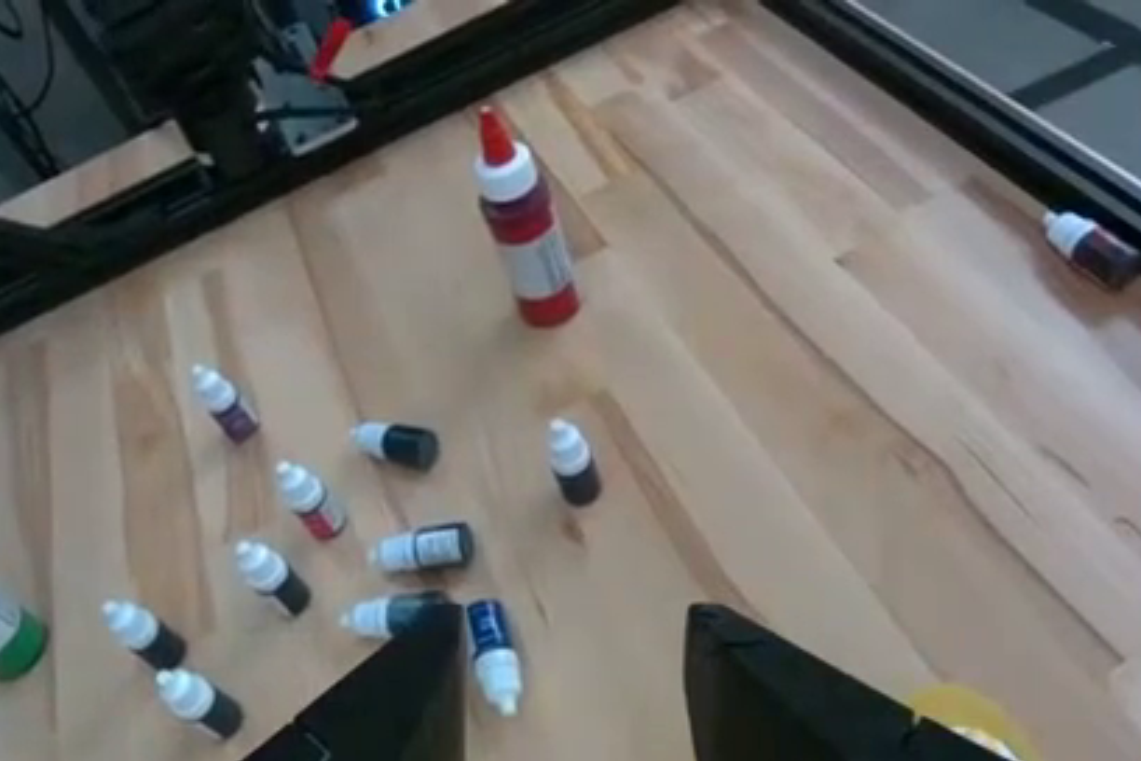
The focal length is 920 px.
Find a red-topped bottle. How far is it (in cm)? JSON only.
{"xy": [527, 228], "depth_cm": 43.8}
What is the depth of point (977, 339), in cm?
40.5
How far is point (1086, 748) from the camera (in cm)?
29.9
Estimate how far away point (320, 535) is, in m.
0.44
